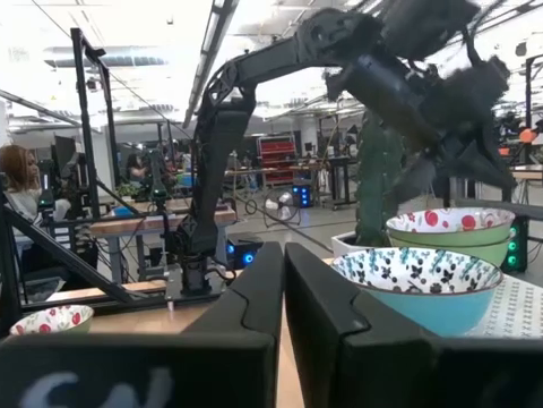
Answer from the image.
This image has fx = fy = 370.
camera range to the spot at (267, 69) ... 49.8 centimetres
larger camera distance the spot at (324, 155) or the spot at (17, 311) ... The spot at (324, 155)
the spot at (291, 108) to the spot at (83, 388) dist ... 506.1 centimetres
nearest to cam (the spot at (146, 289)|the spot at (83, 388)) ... The spot at (83, 388)
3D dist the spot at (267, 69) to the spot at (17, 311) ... 72.5 centimetres
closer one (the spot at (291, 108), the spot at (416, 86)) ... The spot at (416, 86)
